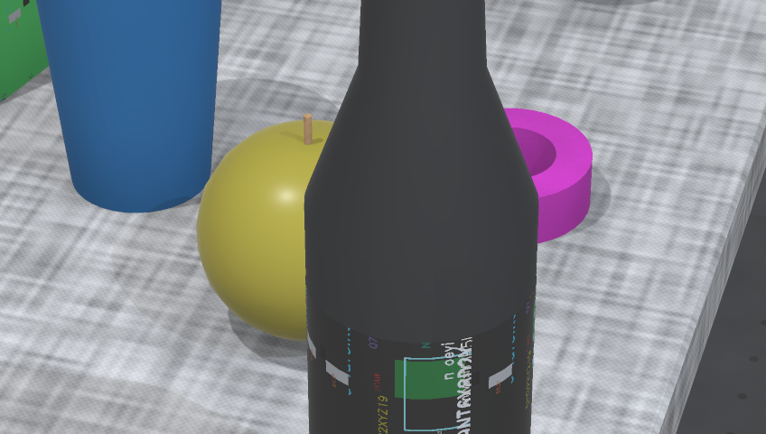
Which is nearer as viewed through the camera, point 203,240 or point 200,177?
point 203,240

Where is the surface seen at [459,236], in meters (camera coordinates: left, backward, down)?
(-0.019, -0.654, 0.005)

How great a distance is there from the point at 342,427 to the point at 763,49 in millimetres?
365

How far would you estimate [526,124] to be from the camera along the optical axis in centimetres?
92.6

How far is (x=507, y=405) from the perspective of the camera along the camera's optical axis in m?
0.692

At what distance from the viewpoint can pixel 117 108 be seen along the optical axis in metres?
0.886

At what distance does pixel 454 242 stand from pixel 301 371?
199 mm

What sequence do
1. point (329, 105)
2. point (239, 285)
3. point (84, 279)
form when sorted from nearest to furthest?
point (239, 285)
point (84, 279)
point (329, 105)

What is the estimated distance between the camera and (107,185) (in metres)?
0.910

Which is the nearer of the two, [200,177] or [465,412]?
[465,412]

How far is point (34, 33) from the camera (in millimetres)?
978

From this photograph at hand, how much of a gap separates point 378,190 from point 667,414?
215mm

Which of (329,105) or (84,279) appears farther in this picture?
(329,105)

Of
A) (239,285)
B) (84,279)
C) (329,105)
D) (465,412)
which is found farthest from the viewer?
(329,105)

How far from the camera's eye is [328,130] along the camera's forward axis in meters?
0.838

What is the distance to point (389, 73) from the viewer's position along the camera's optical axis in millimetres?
642

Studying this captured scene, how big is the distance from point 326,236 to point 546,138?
0.266 meters

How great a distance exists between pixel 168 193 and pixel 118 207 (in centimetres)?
1.8

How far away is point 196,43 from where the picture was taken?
2.893ft

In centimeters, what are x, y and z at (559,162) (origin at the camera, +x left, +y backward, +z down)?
(-6.0, -90.6, -1.9)

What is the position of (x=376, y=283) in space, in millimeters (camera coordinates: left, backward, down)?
(2, -660, 16)

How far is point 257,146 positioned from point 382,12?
20.4 cm

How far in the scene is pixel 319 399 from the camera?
699mm
